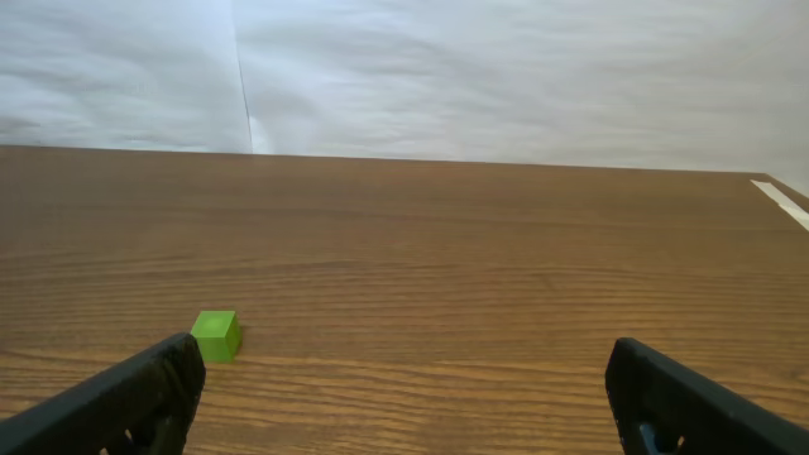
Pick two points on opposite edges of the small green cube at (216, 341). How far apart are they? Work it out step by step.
Real size ≈ 3.6 cm
Edges: (216, 311), (216, 360)
Apparent size = 360 − 311 = 49 px
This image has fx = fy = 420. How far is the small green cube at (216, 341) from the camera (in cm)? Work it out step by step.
Depth = focal length × real size / apparent size = 420 × 3.6 / 49 = 30.9 cm
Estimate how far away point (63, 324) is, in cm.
33.3
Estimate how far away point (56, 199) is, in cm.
49.9
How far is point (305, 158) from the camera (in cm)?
62.6
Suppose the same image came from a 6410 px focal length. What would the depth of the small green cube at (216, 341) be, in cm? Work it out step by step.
Depth = focal length × real size / apparent size = 6410 × 3.6 / 49 = 470.9 cm
